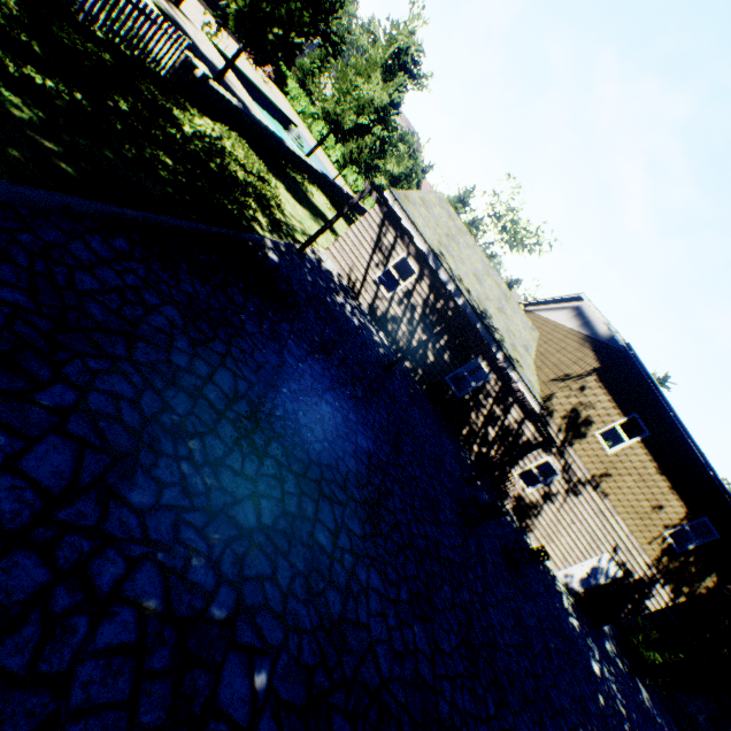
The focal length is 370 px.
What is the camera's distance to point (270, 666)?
3569 millimetres

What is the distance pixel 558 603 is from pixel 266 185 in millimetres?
18418

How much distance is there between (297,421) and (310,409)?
0.63 metres

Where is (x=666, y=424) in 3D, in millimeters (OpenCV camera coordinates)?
(11209, 2207, 13713)

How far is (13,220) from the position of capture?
4075mm

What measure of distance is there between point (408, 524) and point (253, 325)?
504 centimetres

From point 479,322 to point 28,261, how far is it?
1282 cm

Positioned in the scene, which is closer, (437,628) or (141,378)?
(141,378)

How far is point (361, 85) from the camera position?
19.3 meters

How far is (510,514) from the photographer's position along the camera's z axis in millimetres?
15326

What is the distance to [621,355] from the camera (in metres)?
13.7

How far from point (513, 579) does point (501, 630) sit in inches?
115

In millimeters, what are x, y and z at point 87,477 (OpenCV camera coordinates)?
(-2428, 980, 3214)

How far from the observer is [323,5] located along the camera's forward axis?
1210cm

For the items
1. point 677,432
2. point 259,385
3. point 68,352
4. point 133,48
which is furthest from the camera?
point 677,432

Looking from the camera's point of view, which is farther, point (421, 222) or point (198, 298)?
point (421, 222)

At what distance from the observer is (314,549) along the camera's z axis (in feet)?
16.2

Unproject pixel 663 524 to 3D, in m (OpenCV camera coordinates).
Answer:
(11.83, 6.31, 14.57)

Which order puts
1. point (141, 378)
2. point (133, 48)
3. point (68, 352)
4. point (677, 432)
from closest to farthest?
point (68, 352), point (141, 378), point (133, 48), point (677, 432)

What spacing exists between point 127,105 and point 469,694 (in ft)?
42.3

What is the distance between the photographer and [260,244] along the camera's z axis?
31.7ft

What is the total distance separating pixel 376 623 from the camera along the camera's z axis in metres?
5.10
